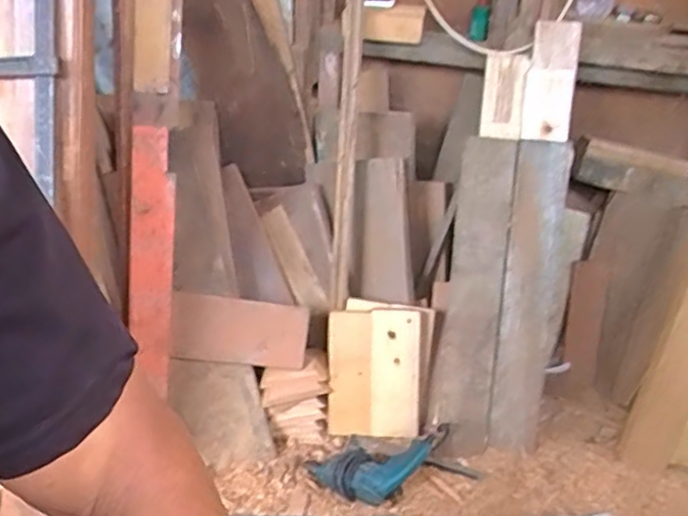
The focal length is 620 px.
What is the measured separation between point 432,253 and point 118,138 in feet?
2.55

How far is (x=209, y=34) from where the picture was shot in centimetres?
142.4

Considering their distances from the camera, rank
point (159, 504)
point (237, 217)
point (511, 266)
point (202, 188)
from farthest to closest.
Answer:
point (237, 217) → point (202, 188) → point (511, 266) → point (159, 504)

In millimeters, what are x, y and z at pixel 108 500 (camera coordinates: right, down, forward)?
(-112, 116, 298)

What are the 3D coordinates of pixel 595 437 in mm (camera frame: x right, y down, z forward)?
(559, 398, 1368)

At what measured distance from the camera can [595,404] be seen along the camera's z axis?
4.777 ft

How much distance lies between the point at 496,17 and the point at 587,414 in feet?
3.08

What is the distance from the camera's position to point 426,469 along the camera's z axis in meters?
1.29

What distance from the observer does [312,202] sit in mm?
1485

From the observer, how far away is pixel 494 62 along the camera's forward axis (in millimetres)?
1296

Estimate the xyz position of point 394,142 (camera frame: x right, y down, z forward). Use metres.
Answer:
(0.117, -0.267, 1.430)

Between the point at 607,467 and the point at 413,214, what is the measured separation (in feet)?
2.36

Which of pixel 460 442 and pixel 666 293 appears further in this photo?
pixel 666 293

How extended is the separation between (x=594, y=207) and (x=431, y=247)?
0.41 m

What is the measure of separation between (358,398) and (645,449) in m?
0.63

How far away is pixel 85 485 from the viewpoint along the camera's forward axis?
28.8 cm

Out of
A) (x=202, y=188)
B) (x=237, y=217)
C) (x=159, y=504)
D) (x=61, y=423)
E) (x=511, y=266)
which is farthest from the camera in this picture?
(x=237, y=217)

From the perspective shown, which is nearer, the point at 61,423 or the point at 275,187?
the point at 61,423

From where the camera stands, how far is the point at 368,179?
1489 millimetres

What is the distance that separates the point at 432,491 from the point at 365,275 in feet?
1.68

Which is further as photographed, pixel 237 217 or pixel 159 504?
pixel 237 217

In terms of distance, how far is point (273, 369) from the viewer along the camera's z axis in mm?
1349

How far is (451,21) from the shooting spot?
1.45m
